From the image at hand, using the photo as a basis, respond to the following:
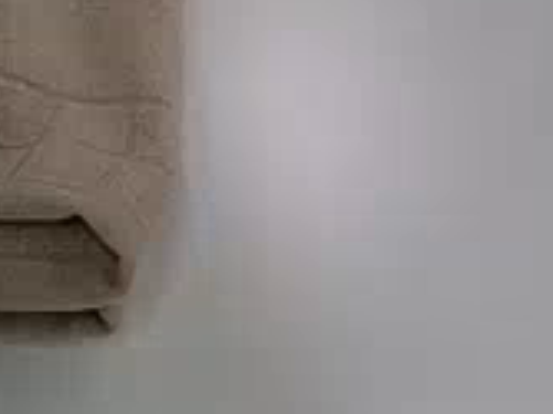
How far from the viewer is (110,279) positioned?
22.7 centimetres

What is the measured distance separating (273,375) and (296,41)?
0.617 feet

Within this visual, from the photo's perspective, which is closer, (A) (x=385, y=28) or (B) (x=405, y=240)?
(B) (x=405, y=240)

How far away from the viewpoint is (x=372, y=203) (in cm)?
32.5

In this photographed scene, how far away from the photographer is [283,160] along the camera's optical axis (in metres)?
0.319

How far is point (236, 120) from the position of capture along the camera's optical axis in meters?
0.323

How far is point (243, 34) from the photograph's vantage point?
0.362 meters

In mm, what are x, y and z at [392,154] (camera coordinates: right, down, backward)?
(54, -26, -351)

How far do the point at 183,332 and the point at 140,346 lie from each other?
0.017 metres

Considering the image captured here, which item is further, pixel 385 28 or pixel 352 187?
pixel 385 28

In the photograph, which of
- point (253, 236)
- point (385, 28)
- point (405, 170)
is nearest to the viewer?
point (253, 236)

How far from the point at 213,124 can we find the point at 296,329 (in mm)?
99

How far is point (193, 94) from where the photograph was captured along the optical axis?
32.3 centimetres

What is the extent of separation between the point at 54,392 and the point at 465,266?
7.25 inches

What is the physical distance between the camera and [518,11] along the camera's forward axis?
48.2cm

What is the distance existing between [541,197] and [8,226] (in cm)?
26.3

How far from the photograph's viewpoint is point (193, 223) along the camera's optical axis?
281 mm

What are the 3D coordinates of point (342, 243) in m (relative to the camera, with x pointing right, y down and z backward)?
(0.026, 0.015, -0.305)

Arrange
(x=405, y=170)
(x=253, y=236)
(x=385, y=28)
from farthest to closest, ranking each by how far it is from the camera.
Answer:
(x=385, y=28)
(x=405, y=170)
(x=253, y=236)

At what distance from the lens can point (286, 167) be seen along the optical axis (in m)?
0.318

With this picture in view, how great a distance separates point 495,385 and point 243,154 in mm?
135

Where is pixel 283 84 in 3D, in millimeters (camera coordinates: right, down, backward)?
(2, -60, -351)
